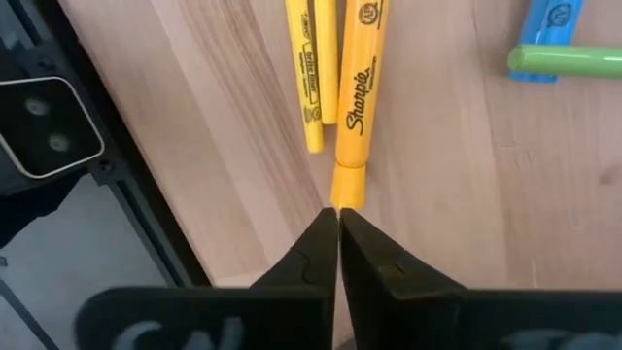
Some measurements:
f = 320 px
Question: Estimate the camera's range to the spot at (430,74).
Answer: 150 mm

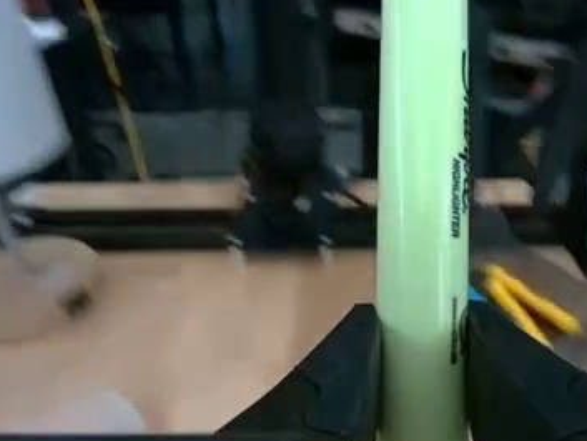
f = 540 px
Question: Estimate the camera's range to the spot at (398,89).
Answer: 100 mm

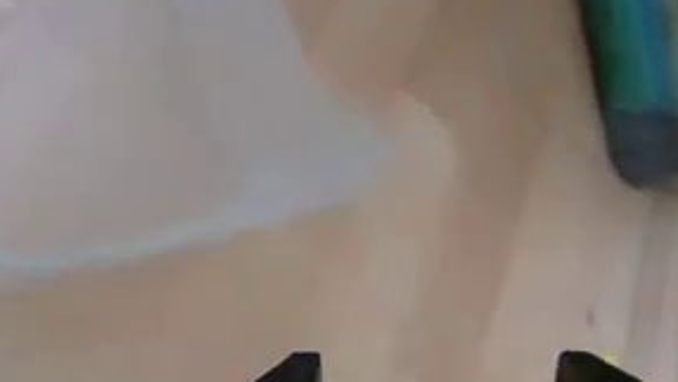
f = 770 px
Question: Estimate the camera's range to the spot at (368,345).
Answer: 334 mm

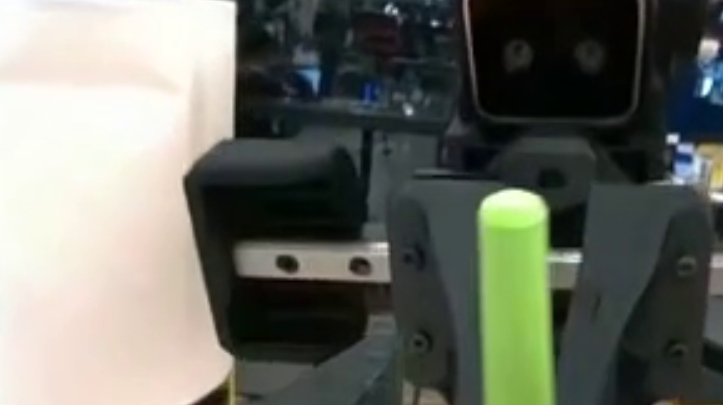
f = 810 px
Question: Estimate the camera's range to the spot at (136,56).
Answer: 455 mm

